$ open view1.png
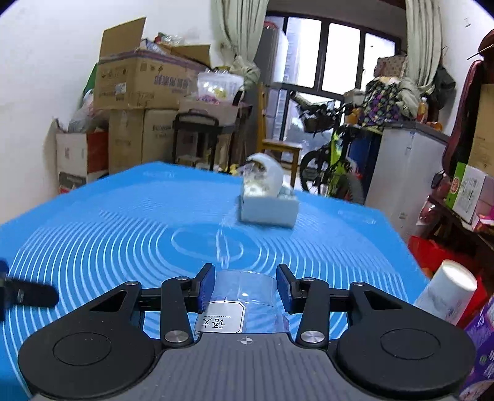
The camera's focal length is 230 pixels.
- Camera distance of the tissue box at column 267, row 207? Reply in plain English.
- Its depth is about 0.354 m.
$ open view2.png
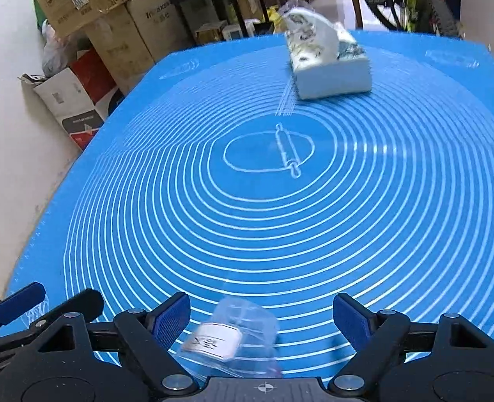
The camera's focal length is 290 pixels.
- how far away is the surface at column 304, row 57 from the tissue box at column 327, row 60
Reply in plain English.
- Close to 0.028 m.
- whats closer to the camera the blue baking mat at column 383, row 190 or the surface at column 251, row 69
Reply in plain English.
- Looks like the blue baking mat at column 383, row 190.
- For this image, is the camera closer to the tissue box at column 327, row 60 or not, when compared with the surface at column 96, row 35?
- yes
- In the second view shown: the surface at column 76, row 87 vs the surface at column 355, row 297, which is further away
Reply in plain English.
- The surface at column 76, row 87 is further away.
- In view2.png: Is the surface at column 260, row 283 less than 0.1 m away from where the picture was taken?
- no
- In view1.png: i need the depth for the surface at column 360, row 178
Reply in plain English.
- Its depth is about 1.857 m.
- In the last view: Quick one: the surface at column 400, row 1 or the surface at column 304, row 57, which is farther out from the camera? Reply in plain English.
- The surface at column 400, row 1, it's more distant.
